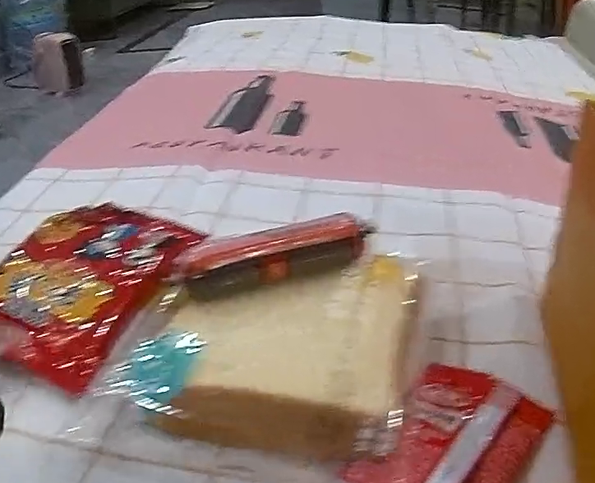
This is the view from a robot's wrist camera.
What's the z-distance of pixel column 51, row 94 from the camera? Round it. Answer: Approximately 208 centimetres.
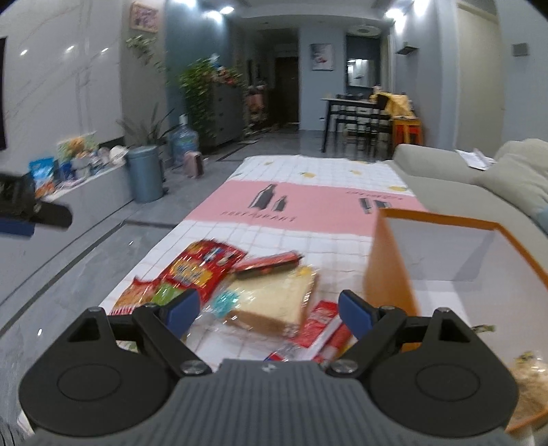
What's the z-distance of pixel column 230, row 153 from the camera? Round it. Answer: Approximately 310 centimetres.
